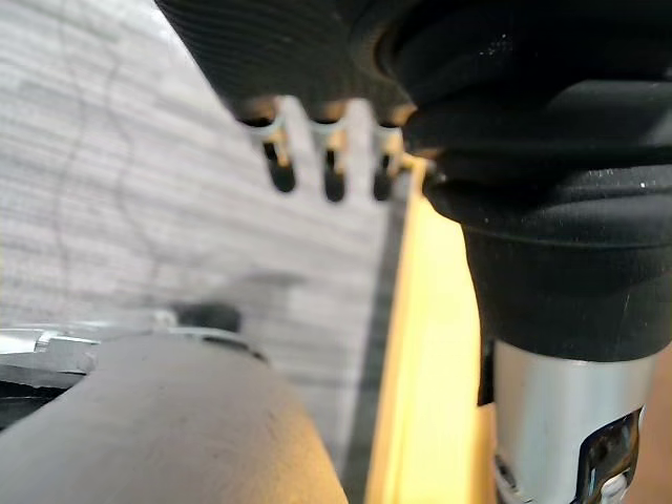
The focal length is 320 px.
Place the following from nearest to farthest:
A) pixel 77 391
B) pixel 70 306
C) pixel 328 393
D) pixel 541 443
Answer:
pixel 541 443
pixel 77 391
pixel 70 306
pixel 328 393

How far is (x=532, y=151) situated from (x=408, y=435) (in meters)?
0.463

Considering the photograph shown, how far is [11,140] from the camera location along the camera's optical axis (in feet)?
1.457

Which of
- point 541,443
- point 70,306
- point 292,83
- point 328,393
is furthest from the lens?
point 328,393

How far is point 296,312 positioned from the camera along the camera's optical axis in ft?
1.926

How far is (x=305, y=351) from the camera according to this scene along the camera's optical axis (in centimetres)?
58.3

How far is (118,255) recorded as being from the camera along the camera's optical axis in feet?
1.578

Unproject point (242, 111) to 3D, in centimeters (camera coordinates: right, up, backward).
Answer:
(-3.5, 5.1, -10.7)

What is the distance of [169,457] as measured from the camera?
0.092 m

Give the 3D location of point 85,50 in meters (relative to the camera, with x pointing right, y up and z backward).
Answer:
(-0.415, 0.338, -0.502)

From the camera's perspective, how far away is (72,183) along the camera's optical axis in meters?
0.470

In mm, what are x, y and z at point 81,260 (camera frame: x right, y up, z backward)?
(-382, 3, -461)

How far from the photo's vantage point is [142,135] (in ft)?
1.705

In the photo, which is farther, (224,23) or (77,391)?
(77,391)

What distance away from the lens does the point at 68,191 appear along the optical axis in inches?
18.38

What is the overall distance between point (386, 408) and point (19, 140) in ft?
2.169

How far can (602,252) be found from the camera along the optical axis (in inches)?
2.06

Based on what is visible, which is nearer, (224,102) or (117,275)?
(224,102)

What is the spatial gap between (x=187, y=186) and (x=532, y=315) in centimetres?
58.1

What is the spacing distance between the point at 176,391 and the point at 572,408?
13.3 centimetres

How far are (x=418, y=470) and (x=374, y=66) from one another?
0.487 m

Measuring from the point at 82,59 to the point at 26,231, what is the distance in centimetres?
28.6

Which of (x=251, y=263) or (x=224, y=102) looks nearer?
(x=224, y=102)
